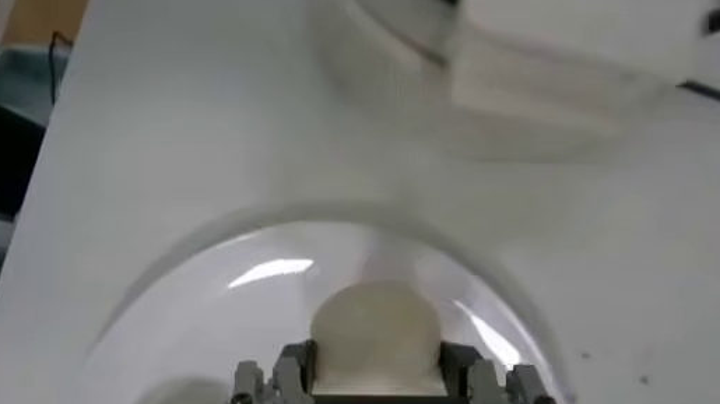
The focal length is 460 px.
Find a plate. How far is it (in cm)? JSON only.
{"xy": [185, 322], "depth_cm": 29.1}
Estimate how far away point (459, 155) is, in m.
0.34
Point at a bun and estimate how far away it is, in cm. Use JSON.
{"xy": [375, 327], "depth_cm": 22.5}
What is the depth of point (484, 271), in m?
0.33
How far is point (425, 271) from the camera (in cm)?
30.0
